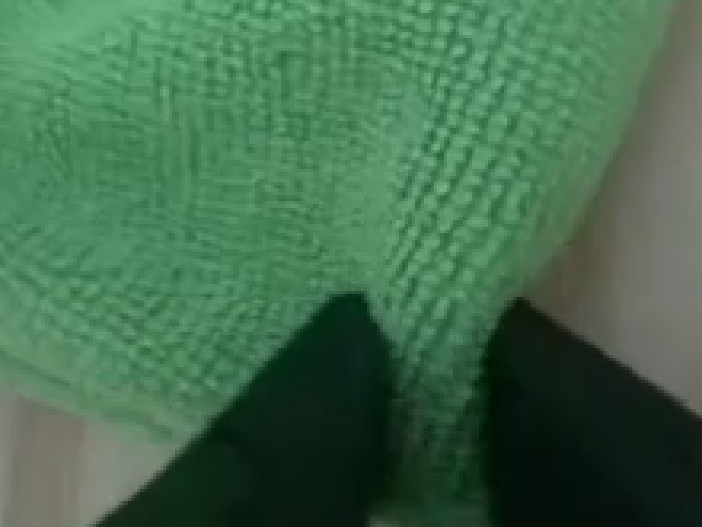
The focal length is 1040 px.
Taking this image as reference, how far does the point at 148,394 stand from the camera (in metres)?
0.113

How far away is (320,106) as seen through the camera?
0.111 metres

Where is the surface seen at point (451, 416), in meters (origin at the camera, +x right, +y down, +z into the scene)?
(0.010, 0.015, 0.102)

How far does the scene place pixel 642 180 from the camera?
111 mm

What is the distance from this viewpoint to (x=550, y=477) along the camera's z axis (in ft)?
0.269

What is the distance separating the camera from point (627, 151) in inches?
4.42

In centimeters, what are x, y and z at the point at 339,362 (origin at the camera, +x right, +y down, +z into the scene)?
(-0.1, 0.8, 8.7)

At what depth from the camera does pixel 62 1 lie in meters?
0.124

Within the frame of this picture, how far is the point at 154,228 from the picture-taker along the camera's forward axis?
0.377ft

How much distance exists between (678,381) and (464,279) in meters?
0.026

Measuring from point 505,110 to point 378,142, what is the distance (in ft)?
0.046

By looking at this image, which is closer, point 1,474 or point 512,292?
point 512,292

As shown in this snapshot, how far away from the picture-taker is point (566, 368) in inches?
3.43

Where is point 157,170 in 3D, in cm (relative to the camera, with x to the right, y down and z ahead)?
(-2.2, -1.1, 11.6)

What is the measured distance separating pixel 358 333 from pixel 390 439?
13mm

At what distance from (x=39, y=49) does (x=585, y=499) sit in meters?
0.084

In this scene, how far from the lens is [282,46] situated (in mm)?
111

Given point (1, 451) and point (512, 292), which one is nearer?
point (512, 292)

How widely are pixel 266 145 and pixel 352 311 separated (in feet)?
0.076
